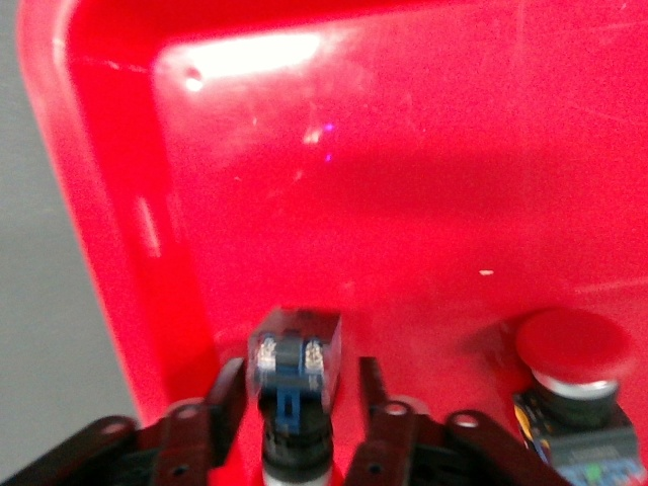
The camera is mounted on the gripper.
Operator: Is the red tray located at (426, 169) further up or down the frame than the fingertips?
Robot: Up.
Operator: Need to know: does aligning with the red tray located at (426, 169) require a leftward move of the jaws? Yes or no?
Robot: No.
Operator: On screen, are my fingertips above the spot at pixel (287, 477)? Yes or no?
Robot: Yes.
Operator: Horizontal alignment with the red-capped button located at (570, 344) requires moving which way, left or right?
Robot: right
